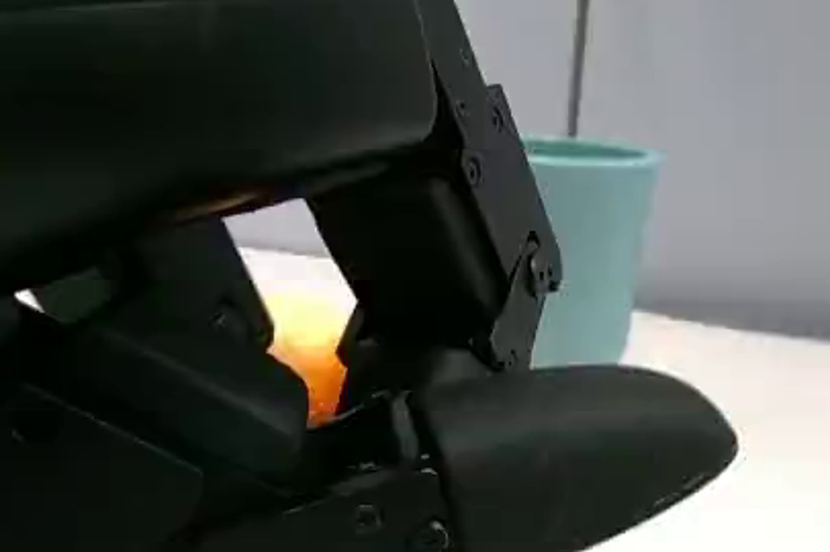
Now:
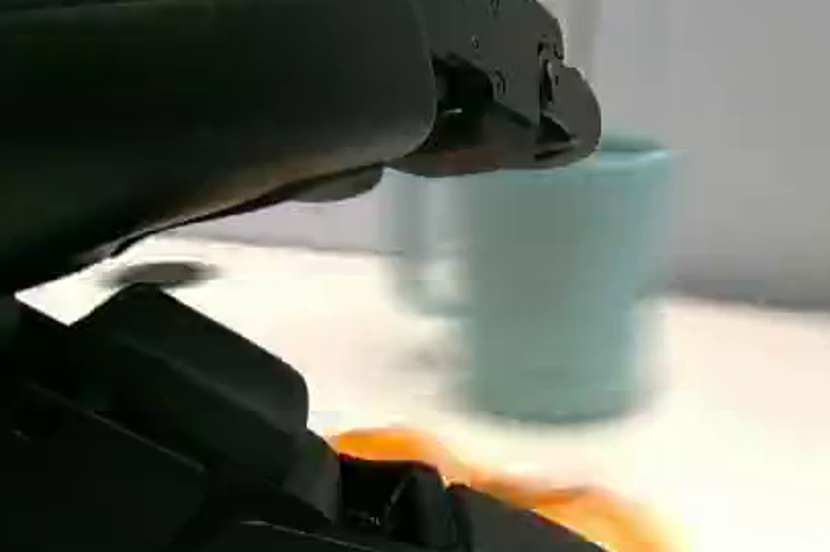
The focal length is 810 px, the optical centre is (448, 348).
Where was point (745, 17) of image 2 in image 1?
[740, 41]
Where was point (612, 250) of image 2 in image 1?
[600, 249]
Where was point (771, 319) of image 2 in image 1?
[762, 341]
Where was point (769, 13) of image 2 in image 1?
[764, 38]
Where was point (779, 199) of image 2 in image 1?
[772, 221]
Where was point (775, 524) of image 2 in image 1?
[757, 525]
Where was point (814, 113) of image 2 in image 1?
[807, 137]
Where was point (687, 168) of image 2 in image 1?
[682, 189]
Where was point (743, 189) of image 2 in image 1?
[736, 210]
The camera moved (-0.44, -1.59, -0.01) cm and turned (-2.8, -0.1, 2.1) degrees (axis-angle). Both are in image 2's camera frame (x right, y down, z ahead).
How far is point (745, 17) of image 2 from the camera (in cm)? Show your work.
Match in image 1: (740, 41)
Lens distortion: small
With the camera's turn undone = (740, 41) rotated by (2.8, 0.1, -2.1) degrees = (735, -16)
Parallax in y = -16 - 17 = -33 px
Pixels from centre = -16 - 348 = -364 px
Depth = (focal length * move down - pixels from centre * move ahead) / parallax = (810 * (-1.59) - (-364) * (-0.01)) / (-33) = (-1287.9 - 3.64) / (-33) = -1291.54 / (-33) = 39.1 cm
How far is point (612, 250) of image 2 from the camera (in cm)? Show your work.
Match in image 1: (600, 249)
Lens distortion: small
With the camera's turn undone = (600, 249) rotated by (2.8, 0.1, -2.1) degrees = (598, 203)
Parallax in y = 203 - 250 = -47 px
Pixels from centre = 203 - 348 = -145 px
Depth = (focal length * move down - pixels from centre * move ahead) / parallax = (810 * (-1.59) - (-145) * (-0.01)) / (-47) = (-1287.9 - 1.45) / (-47) = -1289.35 / (-47) = 27.4 cm
